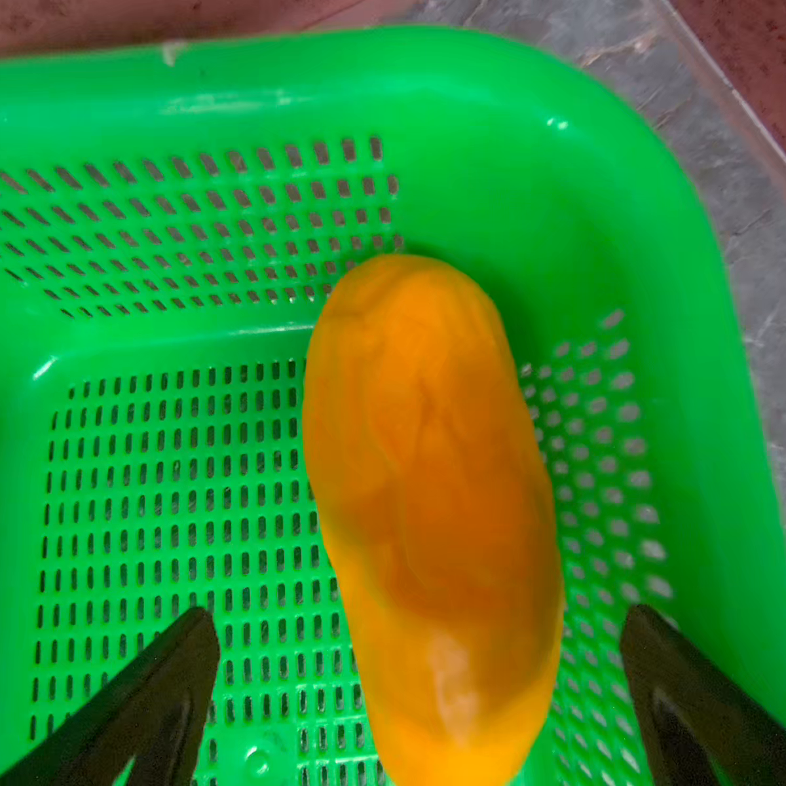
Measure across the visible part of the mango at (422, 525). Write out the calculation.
True size ≈ 6.4 cm
Edges: (326, 548), (553, 494)
Size in pixels = sqrt((553 - 326)^2 + (548 - 494)^2) = 233 px
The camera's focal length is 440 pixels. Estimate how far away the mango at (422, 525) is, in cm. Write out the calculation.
Distance = focal length * true size / size in pixels = 440 * 6.4 / 233 = 12.1 cm
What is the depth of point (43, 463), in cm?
17.7
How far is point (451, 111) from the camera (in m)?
0.108
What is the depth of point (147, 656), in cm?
7.9
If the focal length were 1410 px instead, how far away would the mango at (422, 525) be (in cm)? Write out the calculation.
Distance = focal length * true size / size in pixels = 1410 * 6.4 / 233 = 38.7 cm
